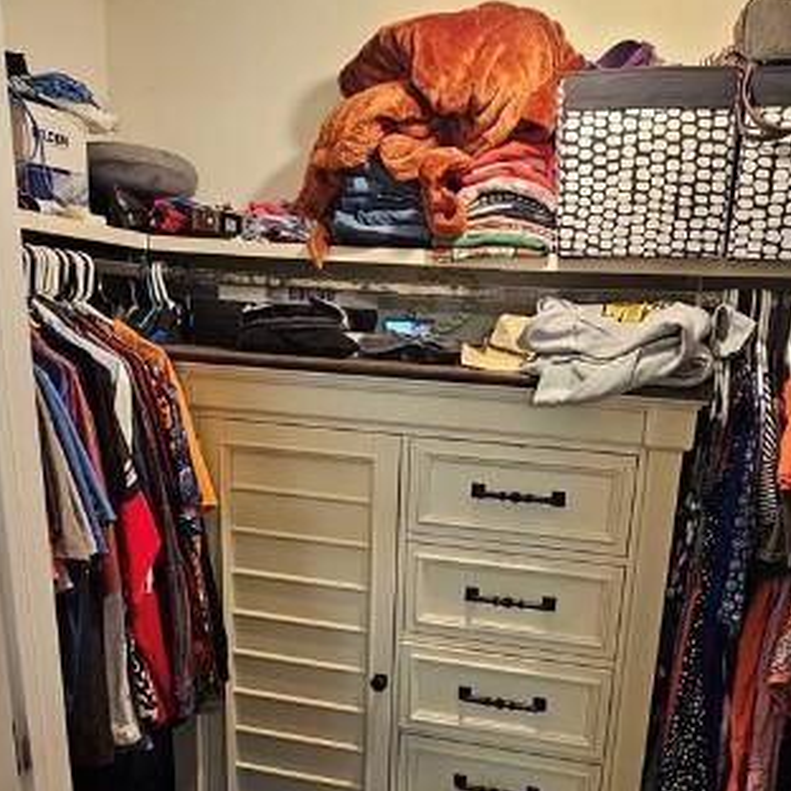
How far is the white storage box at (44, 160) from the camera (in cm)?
173.5
